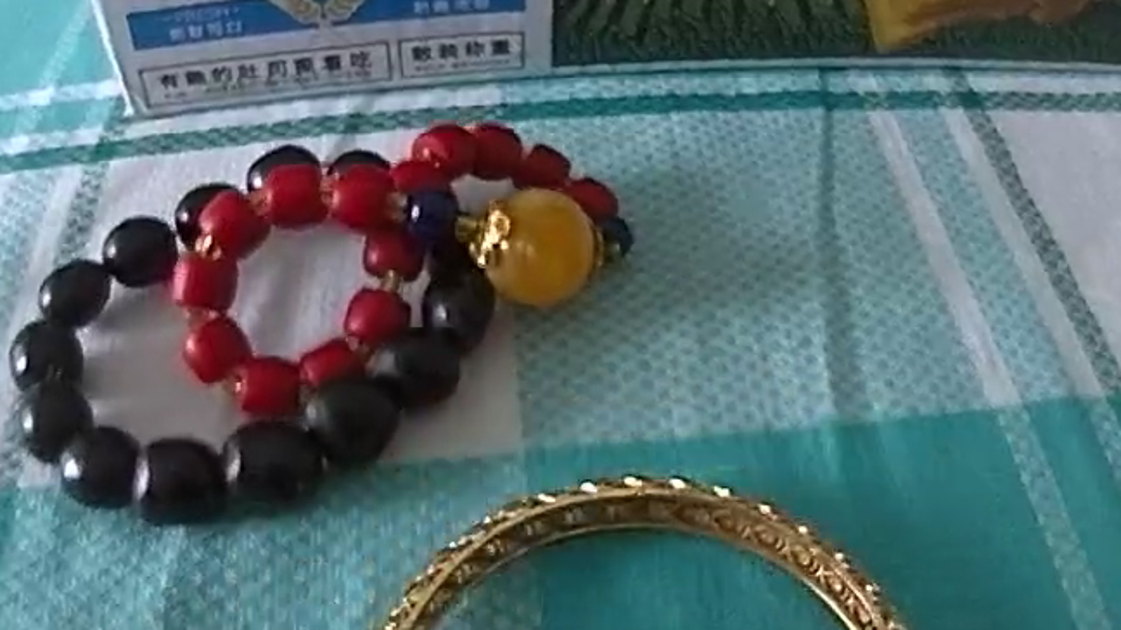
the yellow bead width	1.7 centimeters
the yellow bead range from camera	15.3 centimeters
